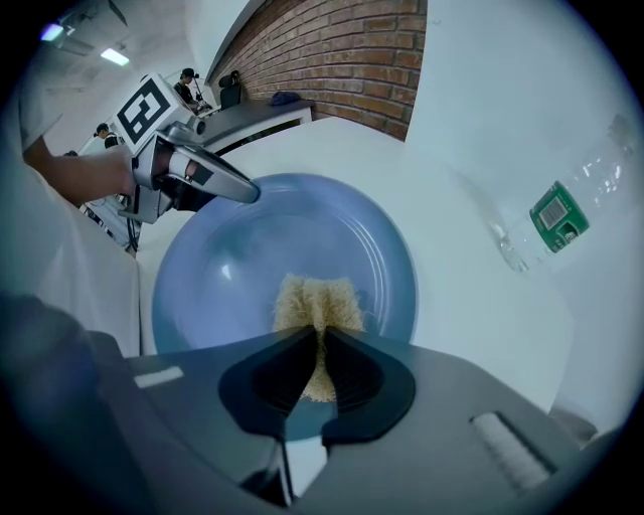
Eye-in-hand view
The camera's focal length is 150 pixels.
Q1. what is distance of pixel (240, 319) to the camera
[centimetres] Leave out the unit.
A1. 13.0

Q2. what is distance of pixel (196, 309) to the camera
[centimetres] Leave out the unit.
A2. 13.2

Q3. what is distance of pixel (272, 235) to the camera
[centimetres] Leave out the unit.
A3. 17.3

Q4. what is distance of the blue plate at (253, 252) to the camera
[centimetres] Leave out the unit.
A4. 16.5

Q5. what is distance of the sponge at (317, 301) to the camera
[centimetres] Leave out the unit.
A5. 11.6

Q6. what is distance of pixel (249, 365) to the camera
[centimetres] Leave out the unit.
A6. 5.1

